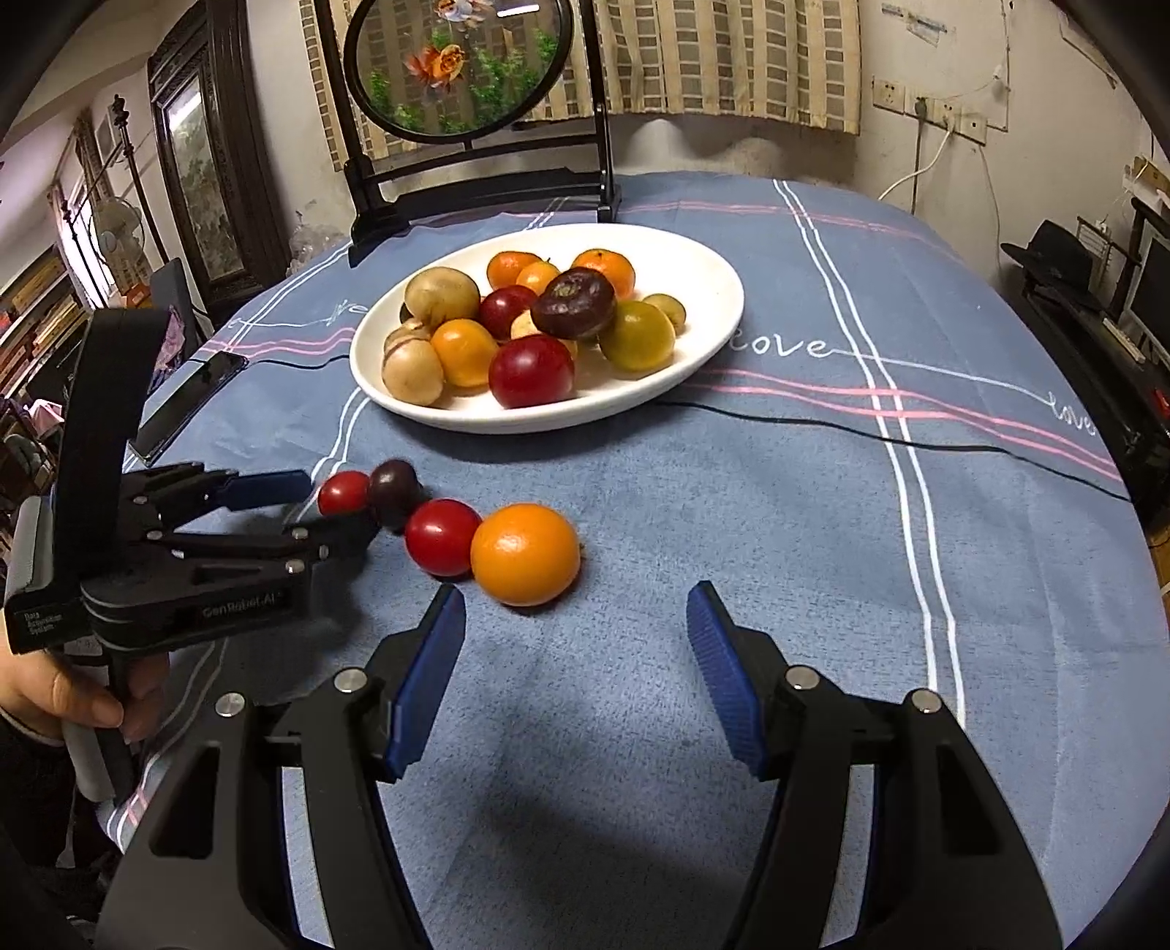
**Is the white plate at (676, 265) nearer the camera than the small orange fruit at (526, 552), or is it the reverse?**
the small orange fruit

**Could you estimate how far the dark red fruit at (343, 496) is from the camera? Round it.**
around 18 centimetres

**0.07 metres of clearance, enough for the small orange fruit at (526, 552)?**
yes

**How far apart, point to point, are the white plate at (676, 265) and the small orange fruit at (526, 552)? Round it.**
around 25 centimetres

